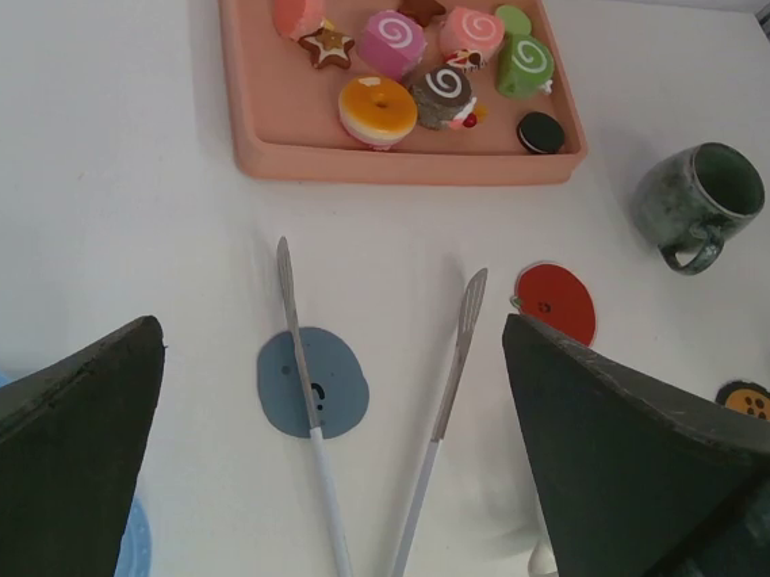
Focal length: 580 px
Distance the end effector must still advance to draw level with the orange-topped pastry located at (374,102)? 34.9 centimetres
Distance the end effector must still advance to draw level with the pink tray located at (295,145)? 29.5 centimetres
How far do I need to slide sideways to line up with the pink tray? 3.4 centimetres left
